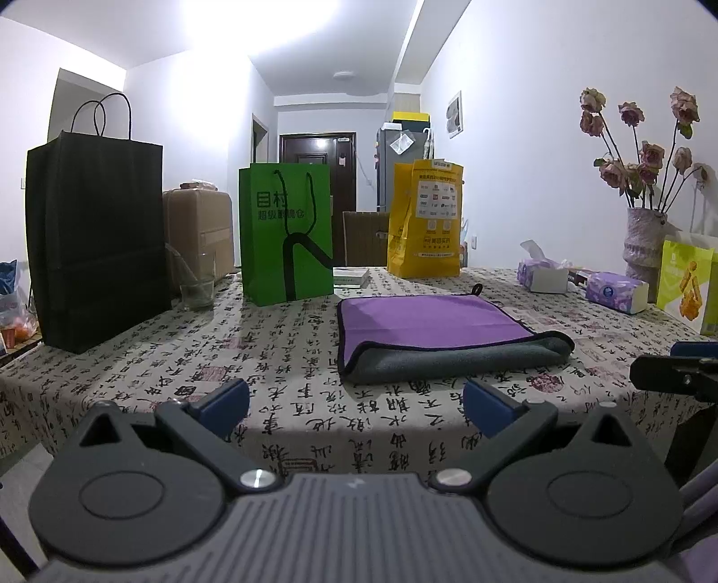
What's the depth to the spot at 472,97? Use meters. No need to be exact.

~1.97 meters

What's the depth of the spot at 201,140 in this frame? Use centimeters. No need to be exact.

~265 centimeters

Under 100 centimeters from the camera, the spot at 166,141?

no

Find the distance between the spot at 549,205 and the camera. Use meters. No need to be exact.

~1.26 meters

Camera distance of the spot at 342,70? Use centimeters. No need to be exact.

~344 centimeters

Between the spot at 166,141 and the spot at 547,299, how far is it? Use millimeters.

~3355 millimeters

